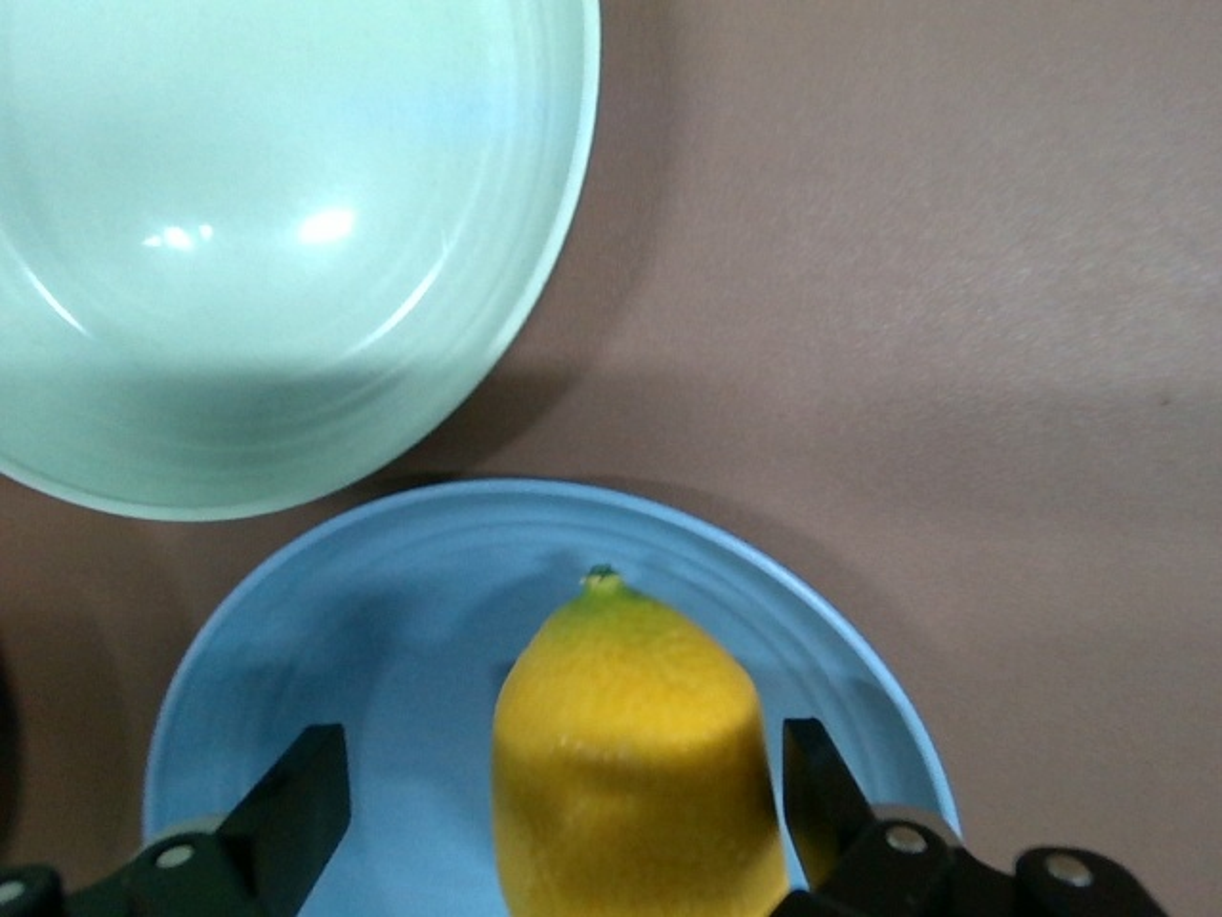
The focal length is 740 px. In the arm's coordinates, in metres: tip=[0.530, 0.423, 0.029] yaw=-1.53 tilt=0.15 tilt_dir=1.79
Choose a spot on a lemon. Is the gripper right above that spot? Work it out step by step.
Lemon: pixel (634, 807)
Where the gripper would land: (567, 730)
Error right in the image ≈ 0.018 m
Error up in the image ≈ 0.004 m
Image right, in the arm's axes = (cos(yaw), sin(yaw)) = (cos(-1.53), sin(-1.53)) = (0.041, -0.999)
Image up, in the arm's axes = (-sin(yaw), cos(yaw)) = (0.999, 0.041)
Move = error right × image right + error up × image up = 0.018 × (0.041, -0.999) + 0.004 × (0.999, 0.041) = (0.005, -0.018) m
Goal = tip + move = (0.530, 0.423) + (0.005, -0.018) = (0.535, 0.405) m
Distance to move = √(0.005² + (-0.018)²) = 0.019 m
Lined up (within 0.02 m)? 0.019 < 0.02, so yes
